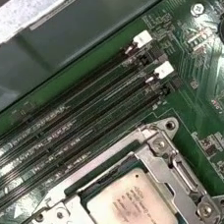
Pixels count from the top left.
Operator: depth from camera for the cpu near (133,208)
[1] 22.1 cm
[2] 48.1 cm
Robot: [1]
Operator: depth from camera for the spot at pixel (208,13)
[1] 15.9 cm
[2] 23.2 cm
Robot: [2]
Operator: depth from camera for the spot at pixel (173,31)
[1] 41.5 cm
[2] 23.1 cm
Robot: [2]
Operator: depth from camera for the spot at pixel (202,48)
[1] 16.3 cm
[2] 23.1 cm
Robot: [2]
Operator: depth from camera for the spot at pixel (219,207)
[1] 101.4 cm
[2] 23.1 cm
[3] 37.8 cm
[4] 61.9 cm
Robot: [2]
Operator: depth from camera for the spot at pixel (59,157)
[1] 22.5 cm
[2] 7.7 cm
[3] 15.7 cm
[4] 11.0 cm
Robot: [1]
